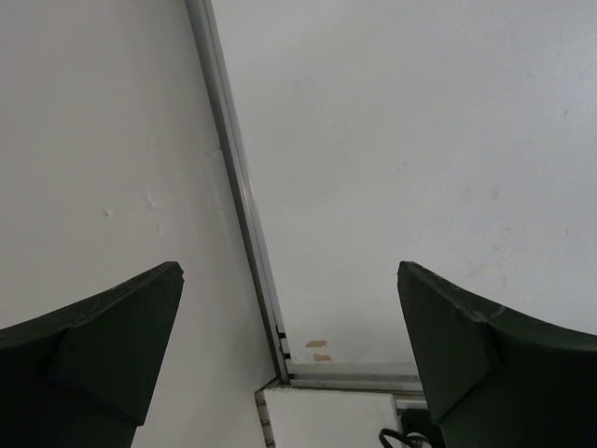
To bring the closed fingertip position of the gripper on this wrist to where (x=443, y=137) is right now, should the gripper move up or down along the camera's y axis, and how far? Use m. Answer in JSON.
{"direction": "up", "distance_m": 0.106}

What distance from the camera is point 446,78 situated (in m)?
0.35

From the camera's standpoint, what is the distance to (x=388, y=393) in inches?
16.41

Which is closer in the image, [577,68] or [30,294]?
[577,68]

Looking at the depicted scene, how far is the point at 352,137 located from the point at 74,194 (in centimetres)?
30.2

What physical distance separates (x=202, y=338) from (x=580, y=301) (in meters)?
0.41

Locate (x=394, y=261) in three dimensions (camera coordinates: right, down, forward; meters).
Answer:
(0.101, 0.035, 0.396)

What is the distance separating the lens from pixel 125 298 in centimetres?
10.5

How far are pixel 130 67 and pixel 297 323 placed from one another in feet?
1.30

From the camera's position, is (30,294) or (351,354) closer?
(30,294)

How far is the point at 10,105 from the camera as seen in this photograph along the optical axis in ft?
1.14

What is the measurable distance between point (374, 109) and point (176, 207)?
11.03 inches

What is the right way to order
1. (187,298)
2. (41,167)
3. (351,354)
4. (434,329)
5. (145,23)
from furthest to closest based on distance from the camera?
(145,23) → (187,298) → (351,354) → (41,167) → (434,329)

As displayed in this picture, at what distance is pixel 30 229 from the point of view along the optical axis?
33.7 cm

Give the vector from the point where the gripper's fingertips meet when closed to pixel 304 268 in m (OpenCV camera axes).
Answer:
(0.010, 0.033, 0.311)

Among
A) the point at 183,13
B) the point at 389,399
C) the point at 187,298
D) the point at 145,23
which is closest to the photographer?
the point at 389,399

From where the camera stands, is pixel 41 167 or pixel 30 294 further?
pixel 41 167

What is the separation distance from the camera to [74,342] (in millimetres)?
81

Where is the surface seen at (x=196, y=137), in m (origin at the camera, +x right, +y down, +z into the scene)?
(-0.157, -0.137, 0.545)

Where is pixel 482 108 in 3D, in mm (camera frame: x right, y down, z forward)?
(167, -111, 333)

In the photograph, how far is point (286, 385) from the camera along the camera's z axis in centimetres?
51.4

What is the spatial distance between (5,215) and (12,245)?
0.03 m

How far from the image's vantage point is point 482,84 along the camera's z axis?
33.2cm

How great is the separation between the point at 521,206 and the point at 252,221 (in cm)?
33.9

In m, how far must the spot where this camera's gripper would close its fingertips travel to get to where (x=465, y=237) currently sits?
0.26

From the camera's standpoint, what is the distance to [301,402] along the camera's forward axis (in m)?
0.48

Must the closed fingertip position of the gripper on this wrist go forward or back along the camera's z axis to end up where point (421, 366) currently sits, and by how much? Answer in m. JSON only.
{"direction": "back", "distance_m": 0.027}
